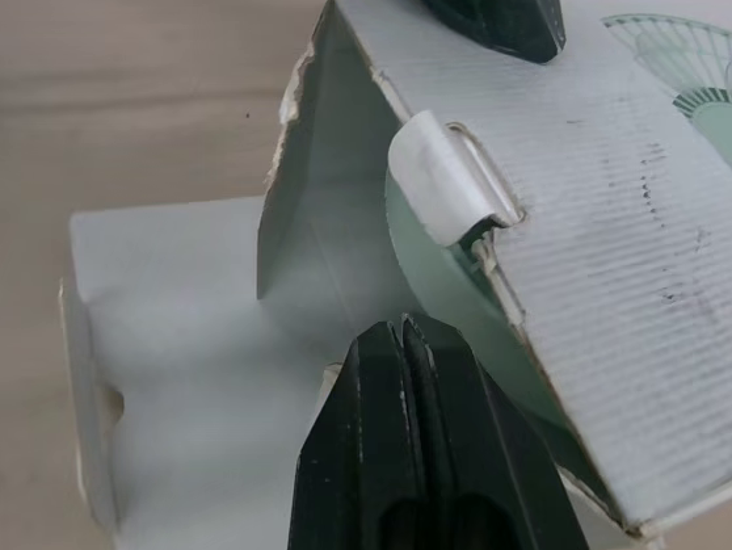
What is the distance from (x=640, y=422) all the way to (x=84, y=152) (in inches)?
8.05

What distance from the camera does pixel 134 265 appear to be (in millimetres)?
175

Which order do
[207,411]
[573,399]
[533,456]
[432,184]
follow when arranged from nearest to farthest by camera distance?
[533,456] → [573,399] → [432,184] → [207,411]

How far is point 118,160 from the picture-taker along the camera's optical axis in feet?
0.649

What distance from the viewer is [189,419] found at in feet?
0.496

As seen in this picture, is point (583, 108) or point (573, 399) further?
point (583, 108)

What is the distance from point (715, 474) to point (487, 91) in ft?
0.307

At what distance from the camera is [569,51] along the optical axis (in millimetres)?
142

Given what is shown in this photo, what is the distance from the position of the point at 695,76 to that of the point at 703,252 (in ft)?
0.227

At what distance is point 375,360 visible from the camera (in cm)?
7.8

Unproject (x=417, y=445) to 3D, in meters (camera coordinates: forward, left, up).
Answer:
(0.065, -0.007, -0.022)

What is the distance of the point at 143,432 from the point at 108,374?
22 millimetres

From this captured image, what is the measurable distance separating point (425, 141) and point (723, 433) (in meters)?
0.080

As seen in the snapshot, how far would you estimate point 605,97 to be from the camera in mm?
136

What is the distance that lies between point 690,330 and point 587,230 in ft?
0.092

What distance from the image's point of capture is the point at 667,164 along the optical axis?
0.127 metres

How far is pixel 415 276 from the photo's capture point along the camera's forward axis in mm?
125

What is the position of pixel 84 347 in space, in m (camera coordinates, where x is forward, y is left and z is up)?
(0.157, 0.088, -0.023)

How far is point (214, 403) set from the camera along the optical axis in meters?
0.155

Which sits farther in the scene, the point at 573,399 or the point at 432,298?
the point at 432,298

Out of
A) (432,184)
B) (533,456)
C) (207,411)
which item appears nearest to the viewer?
(533,456)

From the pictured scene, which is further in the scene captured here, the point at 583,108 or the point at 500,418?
the point at 583,108

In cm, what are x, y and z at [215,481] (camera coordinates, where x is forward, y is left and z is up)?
(14.3, 4.3, -5.9)
